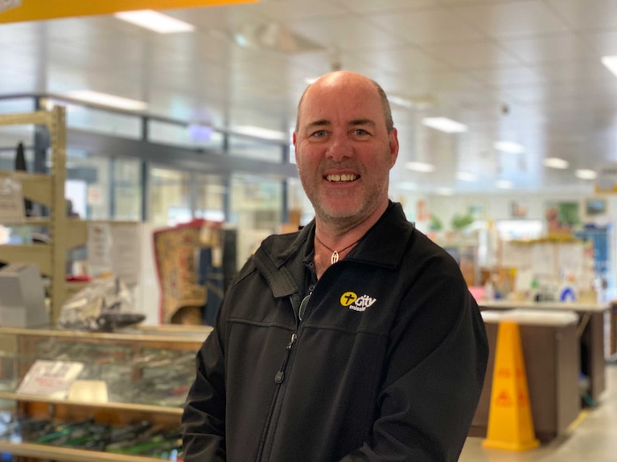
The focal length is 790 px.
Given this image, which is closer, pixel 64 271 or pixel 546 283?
pixel 64 271

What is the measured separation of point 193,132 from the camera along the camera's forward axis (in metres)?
11.9

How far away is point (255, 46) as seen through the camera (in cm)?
688

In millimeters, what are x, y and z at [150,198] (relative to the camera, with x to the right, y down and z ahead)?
(-2303, -479, 11475)

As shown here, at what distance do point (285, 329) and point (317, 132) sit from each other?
413 mm

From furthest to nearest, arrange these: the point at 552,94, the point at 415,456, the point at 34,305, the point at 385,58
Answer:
1. the point at 552,94
2. the point at 385,58
3. the point at 34,305
4. the point at 415,456

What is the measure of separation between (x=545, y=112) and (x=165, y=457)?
8253 millimetres

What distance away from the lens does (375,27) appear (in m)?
6.21

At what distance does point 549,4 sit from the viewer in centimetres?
555

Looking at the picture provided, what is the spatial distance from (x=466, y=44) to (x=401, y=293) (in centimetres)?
557

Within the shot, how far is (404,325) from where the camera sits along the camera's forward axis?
1.51m

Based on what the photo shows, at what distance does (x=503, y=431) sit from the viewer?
4.65 meters

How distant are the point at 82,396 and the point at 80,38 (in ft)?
13.8

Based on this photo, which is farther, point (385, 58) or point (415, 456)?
point (385, 58)

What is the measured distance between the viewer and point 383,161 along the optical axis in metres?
1.64

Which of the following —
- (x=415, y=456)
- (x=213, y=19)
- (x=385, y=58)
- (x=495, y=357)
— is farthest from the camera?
(x=385, y=58)

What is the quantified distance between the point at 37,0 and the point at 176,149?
8788 mm

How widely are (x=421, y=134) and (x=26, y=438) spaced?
9.44 meters

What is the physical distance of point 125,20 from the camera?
245 inches

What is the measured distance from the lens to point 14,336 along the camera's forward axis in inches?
145

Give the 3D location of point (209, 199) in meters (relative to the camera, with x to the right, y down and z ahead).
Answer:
(-1.60, -0.51, 12.73)

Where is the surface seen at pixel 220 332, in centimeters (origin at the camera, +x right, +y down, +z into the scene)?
(-20, 23, 183)
